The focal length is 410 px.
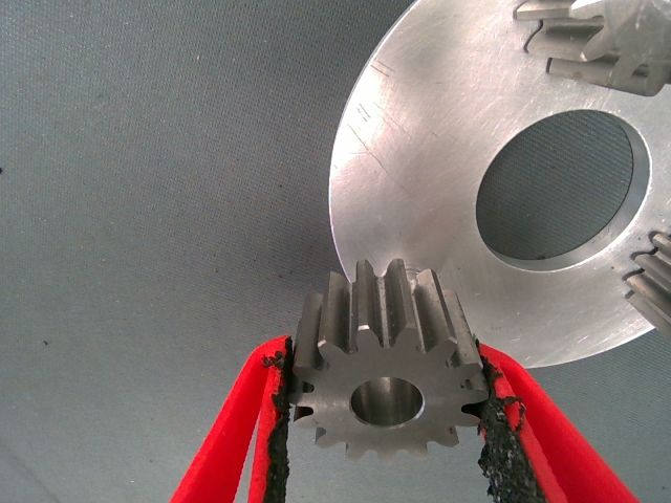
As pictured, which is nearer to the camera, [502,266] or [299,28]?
[299,28]

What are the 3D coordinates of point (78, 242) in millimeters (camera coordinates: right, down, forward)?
(-88, -5, 135)

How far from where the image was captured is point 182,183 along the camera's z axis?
125 millimetres

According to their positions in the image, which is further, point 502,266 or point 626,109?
point 502,266

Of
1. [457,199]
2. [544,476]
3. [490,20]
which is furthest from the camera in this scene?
[457,199]

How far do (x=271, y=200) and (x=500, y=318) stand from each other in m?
0.090

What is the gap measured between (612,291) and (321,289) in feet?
0.332

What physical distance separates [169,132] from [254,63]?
32 millimetres

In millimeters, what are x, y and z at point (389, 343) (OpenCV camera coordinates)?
(9, 16, 78)

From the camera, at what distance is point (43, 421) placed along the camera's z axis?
0.178 metres

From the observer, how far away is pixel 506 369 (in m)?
0.081

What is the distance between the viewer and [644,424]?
18.5 centimetres

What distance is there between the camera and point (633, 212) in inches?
5.02

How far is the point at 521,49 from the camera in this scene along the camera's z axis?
0.103 metres

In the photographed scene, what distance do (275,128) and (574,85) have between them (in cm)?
8.2

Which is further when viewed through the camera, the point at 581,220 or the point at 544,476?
the point at 581,220

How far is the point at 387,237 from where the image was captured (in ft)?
0.423

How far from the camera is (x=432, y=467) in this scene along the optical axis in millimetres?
199

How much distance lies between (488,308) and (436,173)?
0.178 feet

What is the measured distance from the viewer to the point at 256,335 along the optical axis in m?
0.155

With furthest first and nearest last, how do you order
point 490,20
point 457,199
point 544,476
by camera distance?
point 457,199
point 490,20
point 544,476

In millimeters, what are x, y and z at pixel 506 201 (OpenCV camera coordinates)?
(52, -18, 129)
